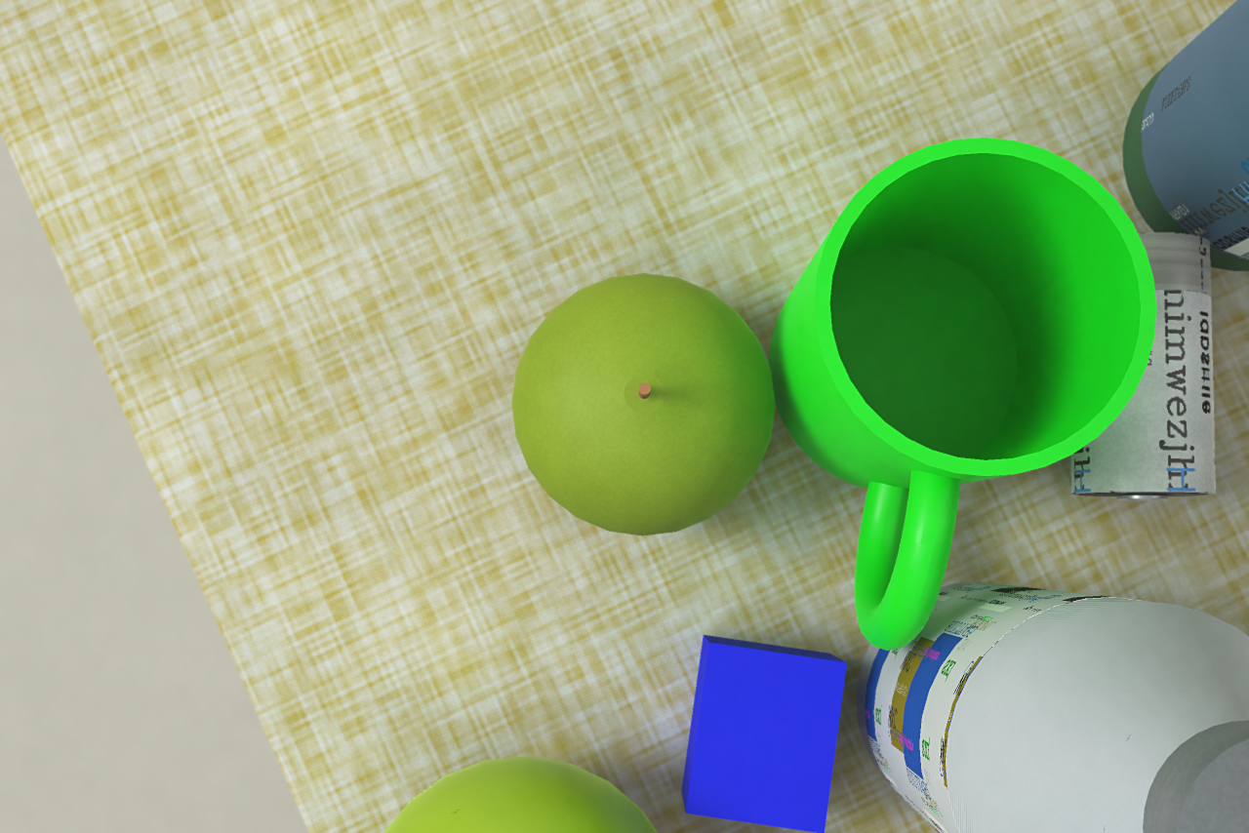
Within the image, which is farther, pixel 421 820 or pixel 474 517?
pixel 474 517

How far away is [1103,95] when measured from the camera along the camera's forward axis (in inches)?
15.55

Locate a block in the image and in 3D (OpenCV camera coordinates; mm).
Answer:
(763, 733), at (32, 73, 352)

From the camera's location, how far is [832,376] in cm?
29.1

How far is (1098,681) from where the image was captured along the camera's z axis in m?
0.240

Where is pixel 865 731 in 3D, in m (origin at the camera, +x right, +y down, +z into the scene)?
(0.058, 0.076, 0.372)

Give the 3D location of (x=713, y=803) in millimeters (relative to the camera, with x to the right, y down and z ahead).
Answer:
(20, 88, 351)

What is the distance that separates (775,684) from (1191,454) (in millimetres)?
110

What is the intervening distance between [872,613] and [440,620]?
11.6 cm

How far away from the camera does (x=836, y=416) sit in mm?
310

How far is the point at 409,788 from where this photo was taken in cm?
38.2

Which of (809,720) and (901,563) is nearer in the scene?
(901,563)

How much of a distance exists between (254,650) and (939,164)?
0.206 m

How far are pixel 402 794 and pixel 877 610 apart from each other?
0.136m

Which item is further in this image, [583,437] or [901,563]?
[583,437]

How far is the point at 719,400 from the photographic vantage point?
1.102ft

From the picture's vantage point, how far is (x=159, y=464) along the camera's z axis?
1.275 feet

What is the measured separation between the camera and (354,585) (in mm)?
386
